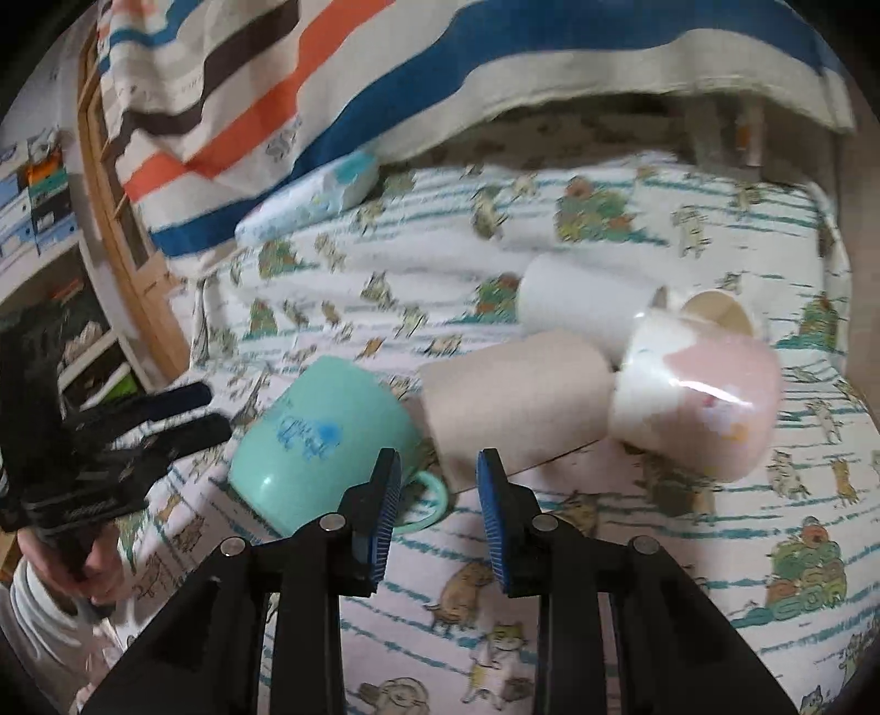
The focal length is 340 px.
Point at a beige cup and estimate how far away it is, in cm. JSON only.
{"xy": [533, 398], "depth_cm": 17.0}
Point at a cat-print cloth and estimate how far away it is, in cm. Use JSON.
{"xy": [411, 279], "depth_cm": 37.2}
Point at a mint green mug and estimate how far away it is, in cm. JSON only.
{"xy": [328, 403], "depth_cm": 15.8}
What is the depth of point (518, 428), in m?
0.174
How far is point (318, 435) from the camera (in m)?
0.149
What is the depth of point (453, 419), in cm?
17.3
